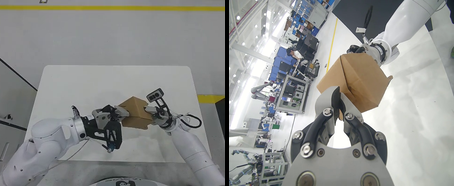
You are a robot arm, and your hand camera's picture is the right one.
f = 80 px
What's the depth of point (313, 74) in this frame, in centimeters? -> Roughly 298.6 centimeters.
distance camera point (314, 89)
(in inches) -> Roughly 114.3 inches.
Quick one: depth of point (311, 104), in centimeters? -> Roughly 268.8 centimeters.
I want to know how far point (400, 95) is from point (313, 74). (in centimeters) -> Roughly 296.4 centimeters.
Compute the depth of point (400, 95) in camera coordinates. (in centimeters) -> Roughly 35.8 centimeters.
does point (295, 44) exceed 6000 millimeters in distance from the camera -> No.
